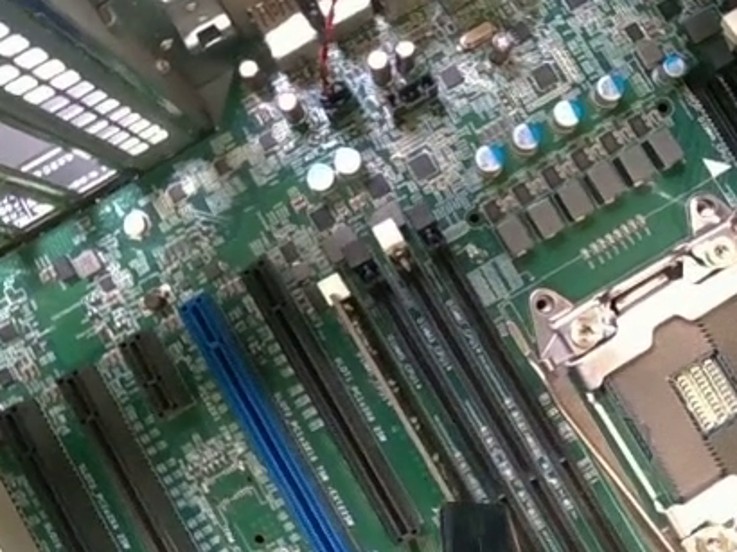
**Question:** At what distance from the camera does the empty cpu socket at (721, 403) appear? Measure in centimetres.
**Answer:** 20.2

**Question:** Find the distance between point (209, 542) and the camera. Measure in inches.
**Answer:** 8.4

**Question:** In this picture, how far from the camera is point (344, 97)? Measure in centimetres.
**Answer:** 20.1

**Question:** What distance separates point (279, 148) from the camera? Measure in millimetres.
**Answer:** 217

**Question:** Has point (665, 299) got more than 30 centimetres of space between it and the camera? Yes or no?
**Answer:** No

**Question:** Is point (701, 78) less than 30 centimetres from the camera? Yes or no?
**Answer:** Yes

